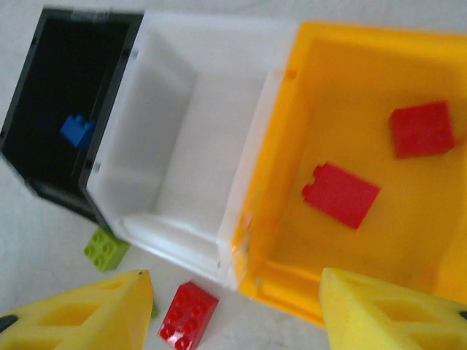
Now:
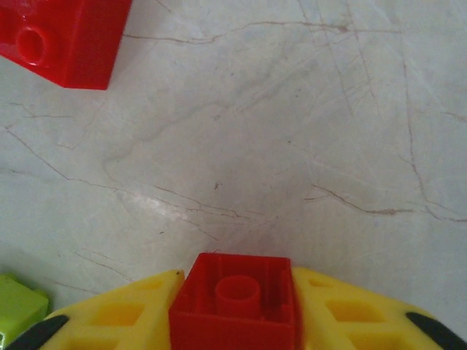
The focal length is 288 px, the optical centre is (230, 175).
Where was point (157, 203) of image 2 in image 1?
out of view
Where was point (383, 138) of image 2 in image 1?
out of view
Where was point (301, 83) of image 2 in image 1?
out of view
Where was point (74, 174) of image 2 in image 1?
out of view
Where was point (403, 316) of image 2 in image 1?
on the gripper
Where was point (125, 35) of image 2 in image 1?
[206, 329]
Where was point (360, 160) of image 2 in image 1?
out of view
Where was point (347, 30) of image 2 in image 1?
[282, 345]
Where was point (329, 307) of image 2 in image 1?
on the gripper
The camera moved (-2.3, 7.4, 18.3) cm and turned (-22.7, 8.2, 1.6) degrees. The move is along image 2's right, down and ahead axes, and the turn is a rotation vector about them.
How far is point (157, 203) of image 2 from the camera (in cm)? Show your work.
Match in image 1: out of view, so can't triangulate
Estimated depth ≈ 10.2 cm
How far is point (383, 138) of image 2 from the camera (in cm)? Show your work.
Match in image 1: out of view, so can't triangulate
Estimated depth ≈ 8.1 cm
